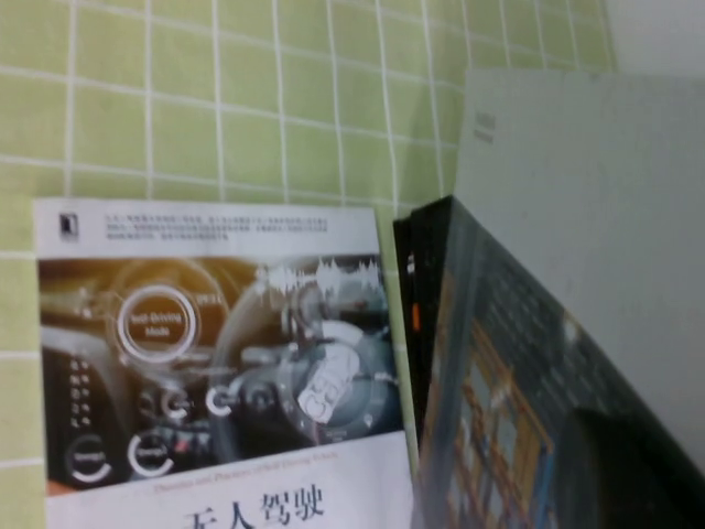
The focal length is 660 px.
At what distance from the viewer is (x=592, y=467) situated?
0.090 meters

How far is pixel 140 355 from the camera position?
32.5 cm

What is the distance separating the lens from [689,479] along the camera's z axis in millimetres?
93

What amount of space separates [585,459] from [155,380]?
0.266 m

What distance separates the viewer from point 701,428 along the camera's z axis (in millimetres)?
88

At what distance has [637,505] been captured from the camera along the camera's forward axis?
81 mm

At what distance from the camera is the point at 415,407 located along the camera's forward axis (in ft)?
1.296

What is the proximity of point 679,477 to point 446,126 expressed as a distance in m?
0.391

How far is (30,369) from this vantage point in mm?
308

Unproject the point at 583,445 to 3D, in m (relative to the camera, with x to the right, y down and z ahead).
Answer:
(0.035, 0.025, 0.097)

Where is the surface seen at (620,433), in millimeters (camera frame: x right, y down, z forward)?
(42, 25, 102)

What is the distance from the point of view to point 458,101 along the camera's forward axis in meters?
0.472

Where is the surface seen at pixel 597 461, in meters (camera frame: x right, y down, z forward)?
(0.035, 0.026, 0.092)

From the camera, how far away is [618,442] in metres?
0.098
